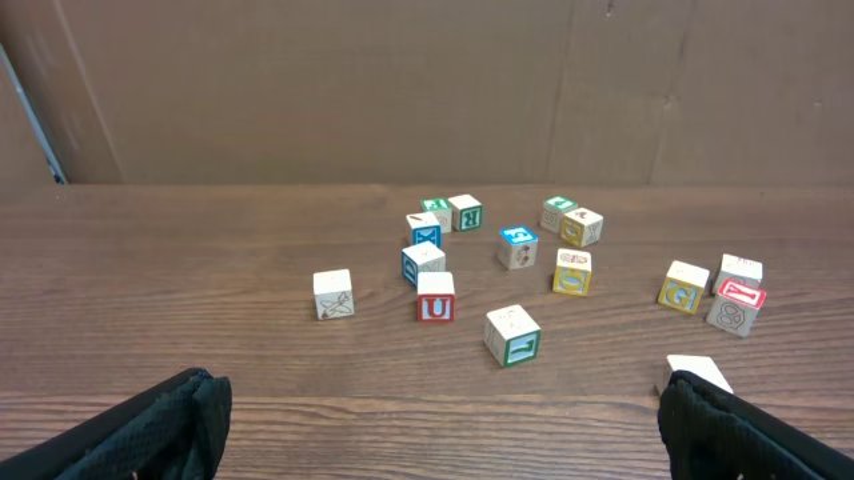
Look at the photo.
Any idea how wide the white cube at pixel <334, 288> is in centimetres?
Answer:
2.9 cm
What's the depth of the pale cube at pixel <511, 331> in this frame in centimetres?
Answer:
31.2 cm
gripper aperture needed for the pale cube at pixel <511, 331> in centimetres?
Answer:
4.2 cm
